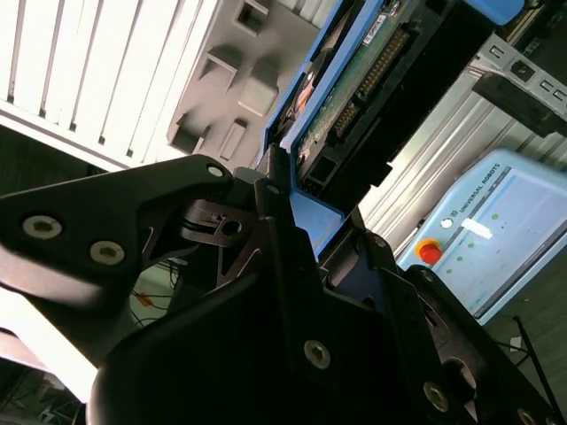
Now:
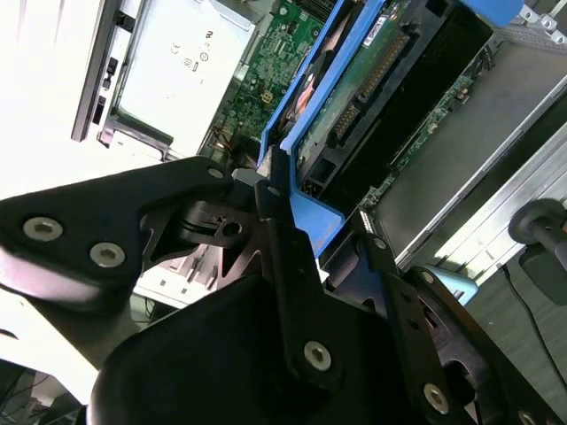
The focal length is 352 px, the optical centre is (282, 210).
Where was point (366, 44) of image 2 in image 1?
moved
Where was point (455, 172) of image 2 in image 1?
out of view
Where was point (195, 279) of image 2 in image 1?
hidden
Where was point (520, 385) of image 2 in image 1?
on the gripper
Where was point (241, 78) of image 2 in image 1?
out of view
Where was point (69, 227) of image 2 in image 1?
on the gripper
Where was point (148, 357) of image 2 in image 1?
on the gripper
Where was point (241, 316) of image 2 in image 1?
on the gripper
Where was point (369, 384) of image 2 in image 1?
on the gripper
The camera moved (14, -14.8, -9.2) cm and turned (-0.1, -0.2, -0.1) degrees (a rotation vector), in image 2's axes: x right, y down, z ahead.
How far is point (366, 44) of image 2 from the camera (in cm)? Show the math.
Same point in image 1: it moved, so can't triangulate
Estimated depth: about 12.7 cm
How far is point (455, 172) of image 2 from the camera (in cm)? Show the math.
Same point in image 1: out of view, so can't triangulate
Estimated depth: about 35.4 cm
